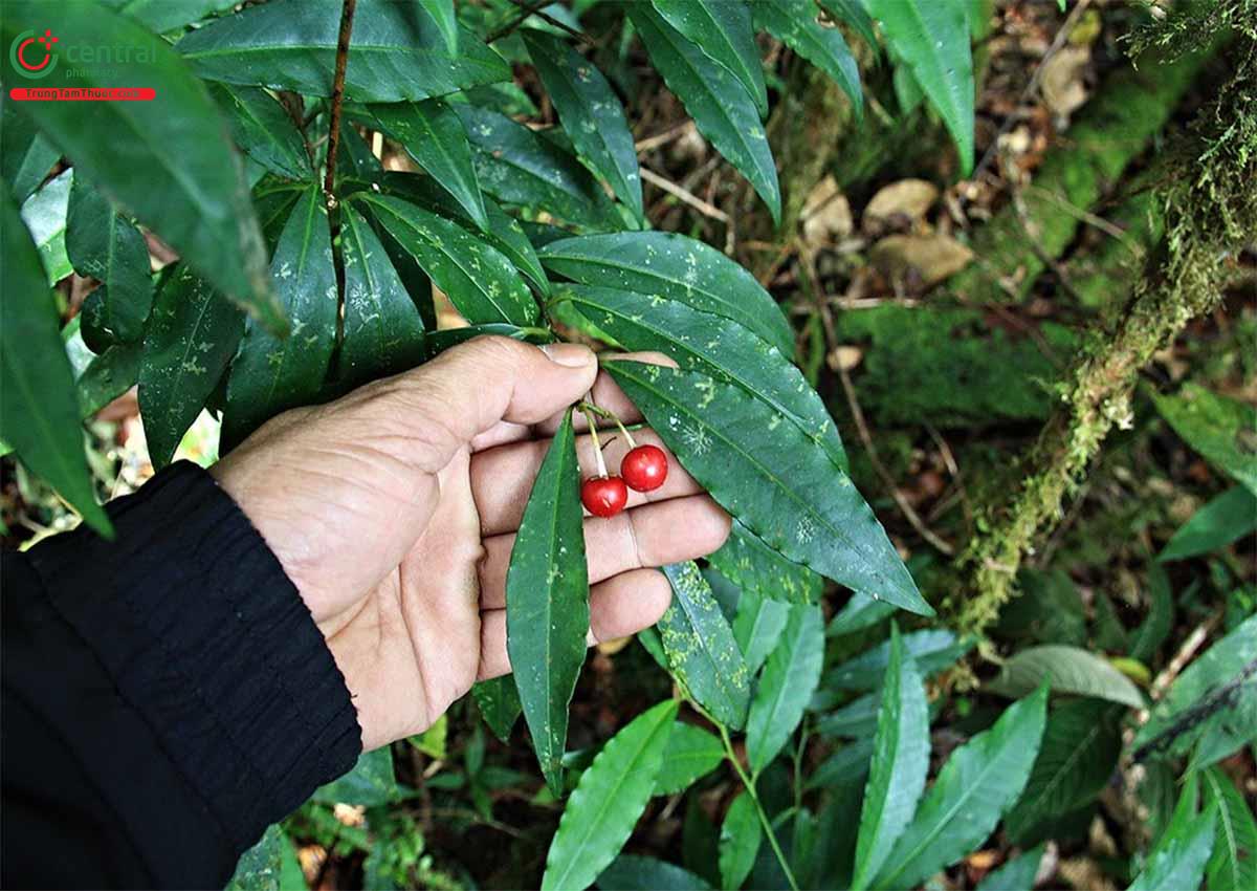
Estimate the camera's range to the pair of red berry. No need to be exact. Tell me briefly.
Answer: Approximately 431 mm.
Estimate the camera's range to the spot at pixel x=395, y=481. No need to be exact. Tell me briefly.
Answer: Approximately 411 mm.
Estimate the camera's range to the spot at pixel x=249, y=762. No need to be exact. Tell me briefly.
Answer: Approximately 394 mm.
